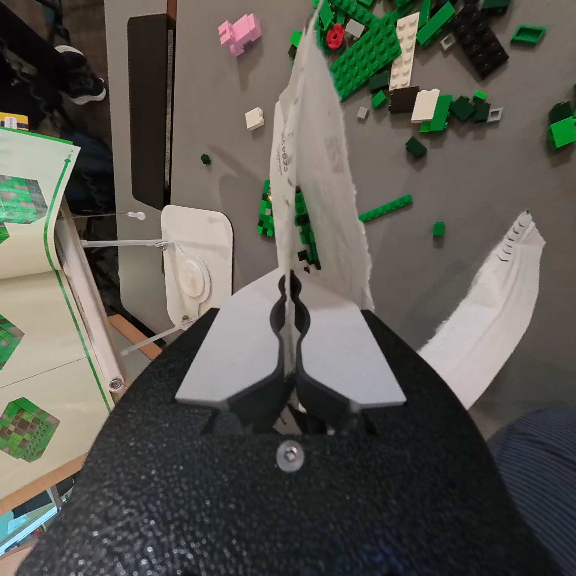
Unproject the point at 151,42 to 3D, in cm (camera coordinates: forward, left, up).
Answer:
(34.1, 19.3, 34.7)

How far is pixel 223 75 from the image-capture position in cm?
29.5

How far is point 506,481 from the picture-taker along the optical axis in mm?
164

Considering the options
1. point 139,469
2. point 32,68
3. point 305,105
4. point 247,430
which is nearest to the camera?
point 139,469

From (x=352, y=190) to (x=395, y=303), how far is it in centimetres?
19.0

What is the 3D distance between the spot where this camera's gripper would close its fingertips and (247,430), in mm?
251

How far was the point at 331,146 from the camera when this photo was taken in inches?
3.14

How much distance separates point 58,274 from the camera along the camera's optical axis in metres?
0.25

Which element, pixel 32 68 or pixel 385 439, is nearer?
pixel 385 439

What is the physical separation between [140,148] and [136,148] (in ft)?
0.04

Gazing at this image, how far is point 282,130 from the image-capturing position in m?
0.11

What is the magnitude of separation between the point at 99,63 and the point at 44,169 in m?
2.12

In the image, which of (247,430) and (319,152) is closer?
(319,152)

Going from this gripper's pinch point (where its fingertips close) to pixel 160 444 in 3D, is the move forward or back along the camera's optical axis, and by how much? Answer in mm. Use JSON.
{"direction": "back", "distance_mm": 89}

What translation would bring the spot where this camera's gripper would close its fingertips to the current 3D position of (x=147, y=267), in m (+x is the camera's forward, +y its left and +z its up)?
(0.344, 0.285, 0.033)

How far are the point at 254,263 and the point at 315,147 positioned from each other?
26.4cm

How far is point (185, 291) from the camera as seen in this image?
417 millimetres

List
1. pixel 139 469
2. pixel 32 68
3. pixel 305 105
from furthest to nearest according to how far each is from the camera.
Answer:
pixel 32 68, pixel 305 105, pixel 139 469

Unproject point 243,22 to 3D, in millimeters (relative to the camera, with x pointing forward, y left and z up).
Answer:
(251, 46, 276)

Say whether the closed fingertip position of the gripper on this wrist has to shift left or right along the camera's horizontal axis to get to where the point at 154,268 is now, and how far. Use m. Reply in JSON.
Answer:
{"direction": "left", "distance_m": 0.264}

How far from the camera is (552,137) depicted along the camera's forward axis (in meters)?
0.17

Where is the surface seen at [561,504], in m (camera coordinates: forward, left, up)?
(0.143, -0.161, -0.128)

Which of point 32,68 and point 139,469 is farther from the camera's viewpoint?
point 32,68

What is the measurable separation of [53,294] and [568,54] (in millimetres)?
462

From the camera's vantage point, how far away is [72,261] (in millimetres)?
251

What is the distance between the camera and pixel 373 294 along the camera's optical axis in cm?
26.1

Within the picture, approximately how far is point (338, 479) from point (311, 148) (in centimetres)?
9.2
